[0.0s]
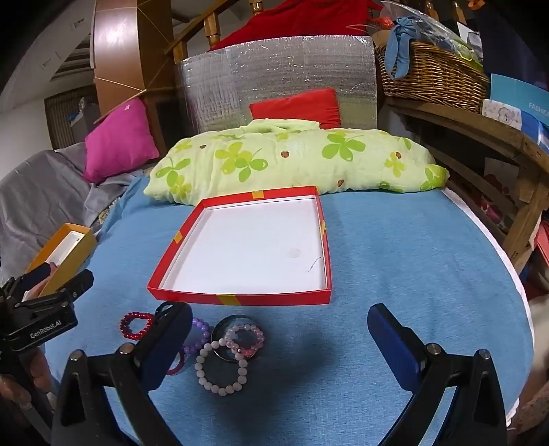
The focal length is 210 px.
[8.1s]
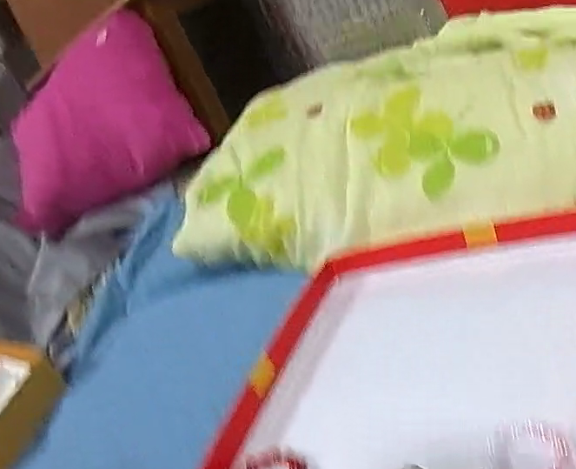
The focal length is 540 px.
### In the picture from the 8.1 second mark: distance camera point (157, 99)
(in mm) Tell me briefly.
I'd estimate 899 mm.

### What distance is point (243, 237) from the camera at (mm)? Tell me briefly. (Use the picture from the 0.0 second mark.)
Its depth is about 370 mm.

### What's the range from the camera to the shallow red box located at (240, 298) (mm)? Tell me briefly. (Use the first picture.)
About 251 mm from the camera.

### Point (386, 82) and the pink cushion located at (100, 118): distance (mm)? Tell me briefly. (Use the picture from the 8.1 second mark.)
Estimated: 558 mm.

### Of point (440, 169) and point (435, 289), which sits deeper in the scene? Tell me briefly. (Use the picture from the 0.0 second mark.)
Point (440, 169) sits farther back.

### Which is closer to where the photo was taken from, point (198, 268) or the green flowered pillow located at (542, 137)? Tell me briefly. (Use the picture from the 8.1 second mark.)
the green flowered pillow located at (542, 137)

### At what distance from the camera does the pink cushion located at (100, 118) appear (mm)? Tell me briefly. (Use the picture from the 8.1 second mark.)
Roughly 898 mm.

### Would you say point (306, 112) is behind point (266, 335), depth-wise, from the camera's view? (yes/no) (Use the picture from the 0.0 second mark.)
yes

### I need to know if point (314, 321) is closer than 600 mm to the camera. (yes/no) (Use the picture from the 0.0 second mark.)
yes

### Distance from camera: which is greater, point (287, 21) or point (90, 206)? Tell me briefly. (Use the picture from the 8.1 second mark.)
Looks like point (287, 21).

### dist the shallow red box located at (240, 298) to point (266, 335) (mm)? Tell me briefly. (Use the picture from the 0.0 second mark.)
Roughly 55 mm.

